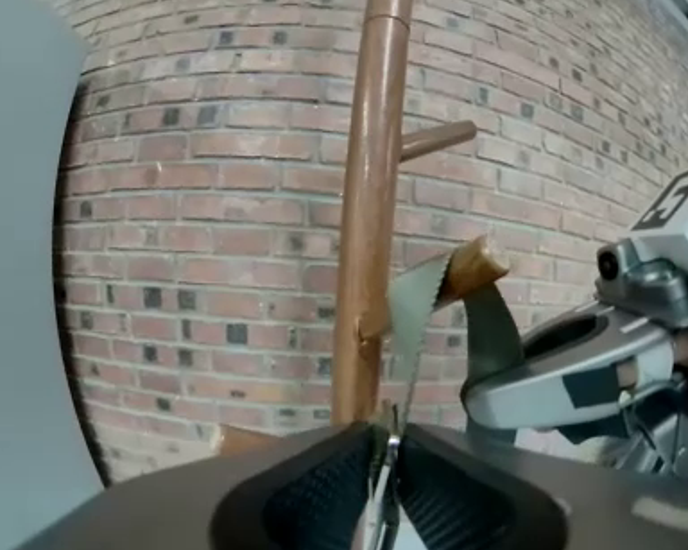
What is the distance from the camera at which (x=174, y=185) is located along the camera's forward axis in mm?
473

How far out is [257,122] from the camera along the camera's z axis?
467mm

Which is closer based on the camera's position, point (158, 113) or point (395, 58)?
point (395, 58)

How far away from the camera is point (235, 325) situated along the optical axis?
0.502m

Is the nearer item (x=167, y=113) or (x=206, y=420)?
(x=167, y=113)

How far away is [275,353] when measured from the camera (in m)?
0.510

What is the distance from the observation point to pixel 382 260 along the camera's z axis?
15.5cm

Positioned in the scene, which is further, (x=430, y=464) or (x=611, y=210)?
(x=611, y=210)

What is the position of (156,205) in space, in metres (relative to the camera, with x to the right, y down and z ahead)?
(-0.362, -0.137, 0.476)

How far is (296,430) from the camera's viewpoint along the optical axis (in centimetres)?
52.8

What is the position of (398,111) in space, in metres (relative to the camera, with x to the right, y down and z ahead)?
(0.031, -0.101, 0.151)

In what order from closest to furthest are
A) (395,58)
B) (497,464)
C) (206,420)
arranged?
(497,464) < (395,58) < (206,420)

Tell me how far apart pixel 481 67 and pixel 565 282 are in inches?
20.85

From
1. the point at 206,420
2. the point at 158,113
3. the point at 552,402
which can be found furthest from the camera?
the point at 206,420

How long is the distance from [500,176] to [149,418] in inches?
36.90

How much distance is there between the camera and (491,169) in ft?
1.585

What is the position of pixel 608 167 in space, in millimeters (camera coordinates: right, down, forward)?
(674, -303, 485)

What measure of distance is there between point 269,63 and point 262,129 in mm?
142

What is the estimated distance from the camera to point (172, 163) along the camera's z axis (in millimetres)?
469

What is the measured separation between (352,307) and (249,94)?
50.8 centimetres

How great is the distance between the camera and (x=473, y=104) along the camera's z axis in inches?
18.46

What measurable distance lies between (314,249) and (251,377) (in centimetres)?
28.2

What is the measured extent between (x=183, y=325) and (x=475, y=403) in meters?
0.543
